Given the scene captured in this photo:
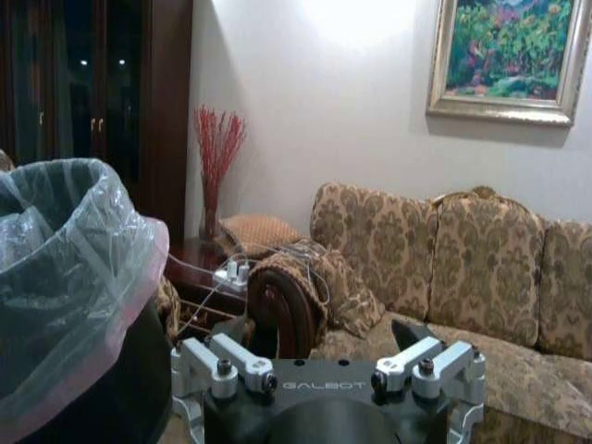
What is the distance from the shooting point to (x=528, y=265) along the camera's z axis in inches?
63.40

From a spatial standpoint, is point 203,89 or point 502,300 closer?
point 502,300

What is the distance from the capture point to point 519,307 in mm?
1596

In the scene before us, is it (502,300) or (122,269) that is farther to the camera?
(502,300)

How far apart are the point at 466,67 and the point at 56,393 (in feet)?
7.385

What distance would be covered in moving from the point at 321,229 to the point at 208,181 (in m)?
0.937

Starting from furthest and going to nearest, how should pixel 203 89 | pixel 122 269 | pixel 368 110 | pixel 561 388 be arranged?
pixel 203 89 > pixel 368 110 > pixel 561 388 > pixel 122 269

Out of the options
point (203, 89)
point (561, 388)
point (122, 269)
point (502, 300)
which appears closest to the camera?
point (122, 269)

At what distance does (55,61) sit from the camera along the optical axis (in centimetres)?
233.5

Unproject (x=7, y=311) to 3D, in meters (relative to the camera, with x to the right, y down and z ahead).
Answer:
(-0.263, 0.056, 0.271)

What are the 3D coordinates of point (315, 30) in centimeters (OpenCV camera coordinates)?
(12.6, -107.6, 215.9)

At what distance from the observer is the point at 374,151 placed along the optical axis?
2104 mm

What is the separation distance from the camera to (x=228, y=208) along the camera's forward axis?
2.468 meters

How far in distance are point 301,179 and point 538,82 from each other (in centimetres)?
155.4

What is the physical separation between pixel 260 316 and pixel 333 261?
42.4 centimetres

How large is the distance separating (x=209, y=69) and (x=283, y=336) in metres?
1.827

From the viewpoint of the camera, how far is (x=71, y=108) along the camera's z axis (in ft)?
7.602

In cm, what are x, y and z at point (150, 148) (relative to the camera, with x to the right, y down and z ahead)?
(-106.3, -43.3, 214.7)

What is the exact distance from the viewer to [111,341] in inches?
12.03

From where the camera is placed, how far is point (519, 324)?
1.586 metres

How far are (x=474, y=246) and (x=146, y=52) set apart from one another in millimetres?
2308

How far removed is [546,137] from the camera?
71.12 inches

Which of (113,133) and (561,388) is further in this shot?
(113,133)
